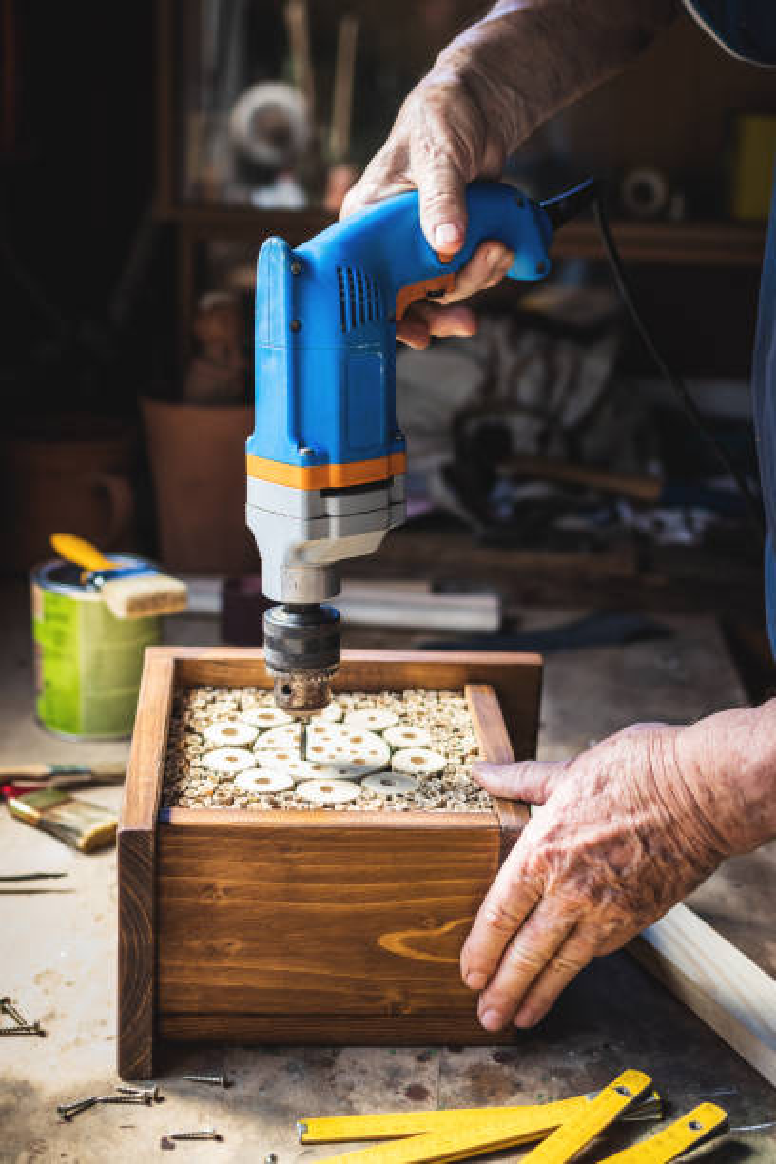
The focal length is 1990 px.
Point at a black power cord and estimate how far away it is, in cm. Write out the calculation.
Location: (645, 335)
Edges: (569, 191), (763, 541)
Apparent span = √((763 − 569)² + (541 − 191)²) = 400 px
Real span ≈ 24.1 cm
Distance = focal length × real span ÷ apparent span = 1990 × 24.1 ÷ 400 = 119.9 cm
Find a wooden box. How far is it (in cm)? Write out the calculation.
Location: (309, 883)
Edges: (118, 1012), (537, 723)
Apparent span = √((537 − 118)² + (1012 − 723)²) = 509 px
Real span ≈ 27.1 cm
Distance = focal length × real span ÷ apparent span = 1990 × 27.1 ÷ 509 = 106.0 cm
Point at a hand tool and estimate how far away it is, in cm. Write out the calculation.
Location: (350, 404)
Edges: (278, 704), (415, 194)
Apparent span = √((415 − 278)² + (704 − 194)²) = 528 px
Real span ≈ 27.9 cm
Distance = focal length × real span ÷ apparent span = 1990 × 27.9 ÷ 528 = 105.2 cm
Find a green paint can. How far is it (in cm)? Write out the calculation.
Location: (86, 655)
Edges: (71, 563), (99, 738)
Apparent span = √((99 − 71)² + (738 − 563)²) = 177 px
Real span ≈ 12.7 cm
Distance = focal length × real span ÷ apparent span = 1990 × 12.7 ÷ 177 = 142.8 cm
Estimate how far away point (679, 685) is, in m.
1.610
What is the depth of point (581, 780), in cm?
105.6
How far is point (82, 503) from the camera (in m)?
1.808
